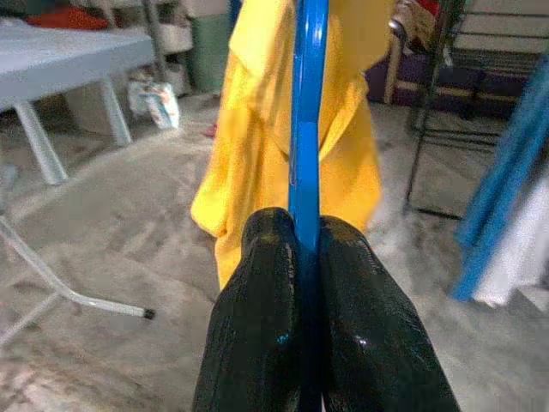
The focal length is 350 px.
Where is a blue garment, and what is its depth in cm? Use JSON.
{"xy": [481, 229], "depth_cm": 90.0}
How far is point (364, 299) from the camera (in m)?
0.062
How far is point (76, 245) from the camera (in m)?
1.173
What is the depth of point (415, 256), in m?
1.154
